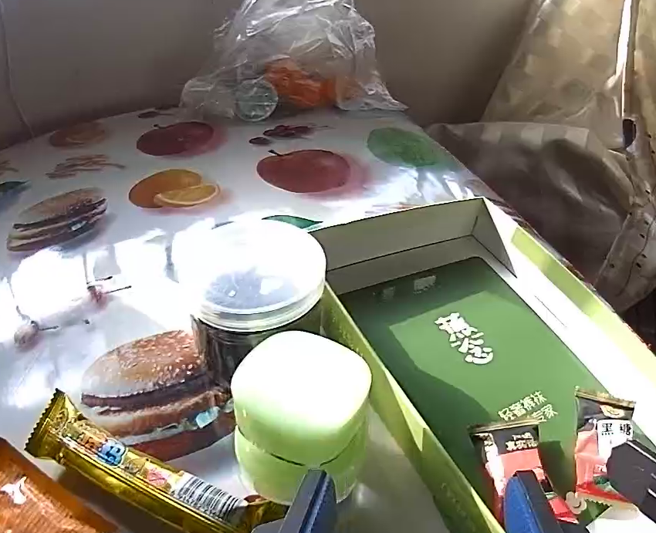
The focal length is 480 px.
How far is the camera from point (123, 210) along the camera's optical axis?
1.192 feet

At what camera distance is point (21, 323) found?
0.27 metres

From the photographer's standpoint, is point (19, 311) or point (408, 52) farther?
point (408, 52)

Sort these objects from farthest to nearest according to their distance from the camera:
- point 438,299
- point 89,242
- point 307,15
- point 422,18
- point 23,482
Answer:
point 422,18
point 307,15
point 89,242
point 438,299
point 23,482

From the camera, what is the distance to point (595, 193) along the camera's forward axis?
59.1cm

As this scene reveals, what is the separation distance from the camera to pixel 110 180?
40.2cm

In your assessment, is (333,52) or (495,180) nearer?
(333,52)

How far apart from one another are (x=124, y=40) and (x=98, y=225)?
0.31 m

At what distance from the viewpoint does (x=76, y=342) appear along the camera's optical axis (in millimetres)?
257

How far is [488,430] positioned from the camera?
0.692ft

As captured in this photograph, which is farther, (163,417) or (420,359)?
(420,359)

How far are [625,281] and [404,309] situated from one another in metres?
0.45

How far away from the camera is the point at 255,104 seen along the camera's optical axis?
0.50 m

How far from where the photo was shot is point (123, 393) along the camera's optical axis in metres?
0.23

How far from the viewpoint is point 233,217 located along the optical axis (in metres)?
0.36

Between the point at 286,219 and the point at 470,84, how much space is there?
1.702 ft

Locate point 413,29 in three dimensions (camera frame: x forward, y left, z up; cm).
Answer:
(63.7, -10.8, 35.6)

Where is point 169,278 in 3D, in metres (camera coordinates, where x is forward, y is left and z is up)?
(0.302, 0.105, -0.004)

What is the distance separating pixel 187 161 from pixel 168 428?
0.913 feet

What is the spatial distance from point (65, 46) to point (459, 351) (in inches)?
22.50

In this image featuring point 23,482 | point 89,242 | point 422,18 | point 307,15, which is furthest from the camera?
point 422,18

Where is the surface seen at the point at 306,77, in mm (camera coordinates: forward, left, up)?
(496, 31, 209)

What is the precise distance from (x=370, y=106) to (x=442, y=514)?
0.42 meters
